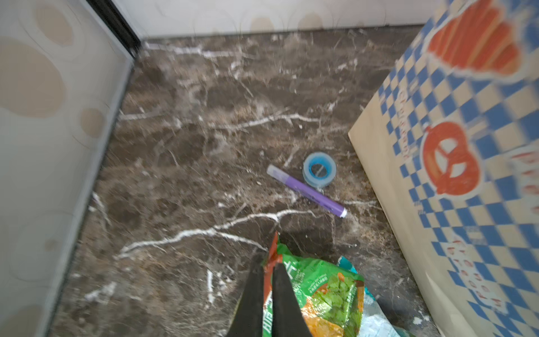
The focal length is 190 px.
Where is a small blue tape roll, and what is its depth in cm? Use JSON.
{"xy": [319, 170], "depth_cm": 30.4}
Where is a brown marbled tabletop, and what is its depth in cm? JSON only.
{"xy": [189, 145], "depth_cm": 33.9}
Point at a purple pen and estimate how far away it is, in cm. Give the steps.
Pixel: (306, 191)
Edges: (267, 168), (346, 214)
Size in the image = sqrt((346 - 267)^2 + (214 - 168)^2) = 91 px
True size: about 13.3 cm
Depth = focal length * true size / size in the image = 190 * 13.3 / 91 = 27.8 cm
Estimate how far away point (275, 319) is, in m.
0.07
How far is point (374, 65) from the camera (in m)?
0.37
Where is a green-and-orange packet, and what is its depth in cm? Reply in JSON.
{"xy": [326, 288], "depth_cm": 20.6}
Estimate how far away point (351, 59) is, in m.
0.38
